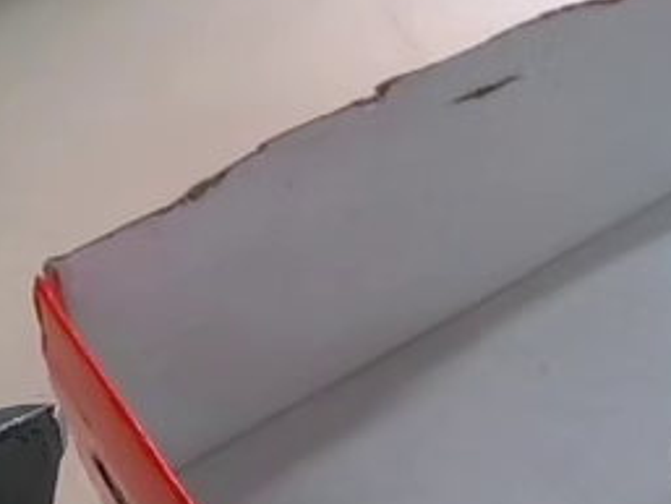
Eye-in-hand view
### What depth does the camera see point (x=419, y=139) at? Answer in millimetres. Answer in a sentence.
Point (x=419, y=139) appears at a camera distance of 234 millimetres.

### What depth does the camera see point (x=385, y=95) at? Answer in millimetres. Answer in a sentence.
Point (x=385, y=95) appears at a camera distance of 220 millimetres.

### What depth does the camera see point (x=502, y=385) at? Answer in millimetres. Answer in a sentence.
Point (x=502, y=385) appears at a camera distance of 270 millimetres.

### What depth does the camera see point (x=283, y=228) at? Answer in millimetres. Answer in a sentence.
Point (x=283, y=228) appears at a camera distance of 222 millimetres.

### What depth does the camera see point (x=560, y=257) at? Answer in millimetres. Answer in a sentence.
Point (x=560, y=257) appears at a camera distance of 302 millimetres.

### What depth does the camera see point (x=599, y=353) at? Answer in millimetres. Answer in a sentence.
Point (x=599, y=353) appears at a camera distance of 279 millimetres.

